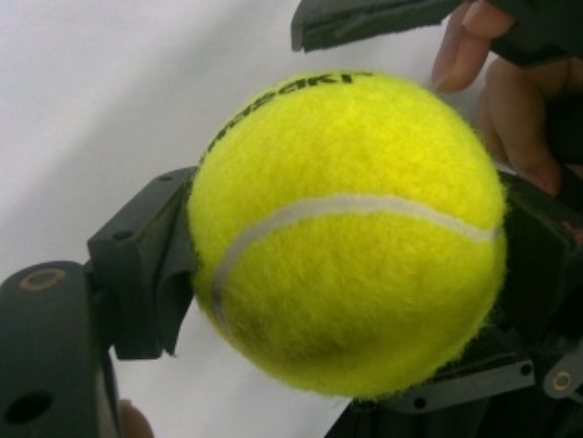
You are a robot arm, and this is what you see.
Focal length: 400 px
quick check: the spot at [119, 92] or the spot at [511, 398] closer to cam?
spot at [119, 92]
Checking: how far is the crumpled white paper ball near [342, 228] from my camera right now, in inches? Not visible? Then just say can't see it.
can't see it
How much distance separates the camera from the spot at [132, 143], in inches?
6.3
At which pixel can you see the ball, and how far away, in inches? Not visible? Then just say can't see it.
[347, 239], 2.2 inches
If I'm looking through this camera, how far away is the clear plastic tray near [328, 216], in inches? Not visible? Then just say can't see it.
can't see it
